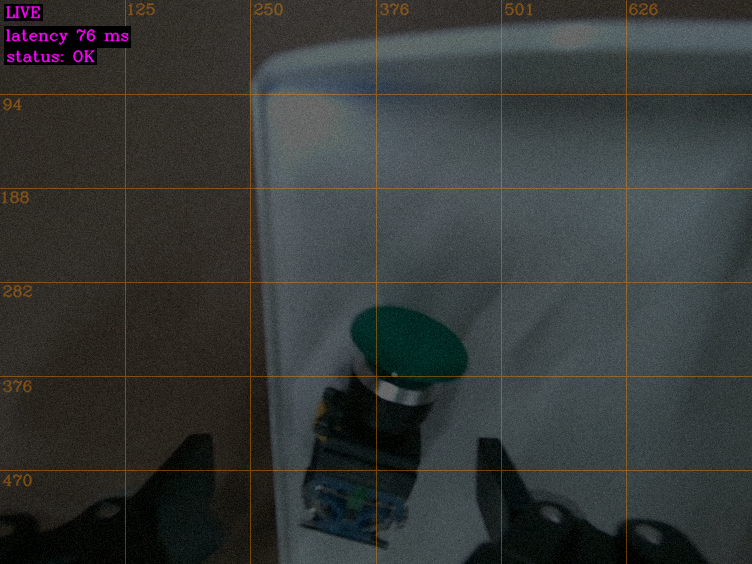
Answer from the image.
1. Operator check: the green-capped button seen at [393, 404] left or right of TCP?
right
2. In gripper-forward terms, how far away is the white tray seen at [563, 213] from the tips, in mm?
56
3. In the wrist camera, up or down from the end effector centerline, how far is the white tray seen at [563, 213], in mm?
86 up
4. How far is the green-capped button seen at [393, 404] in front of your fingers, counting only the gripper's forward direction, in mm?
25
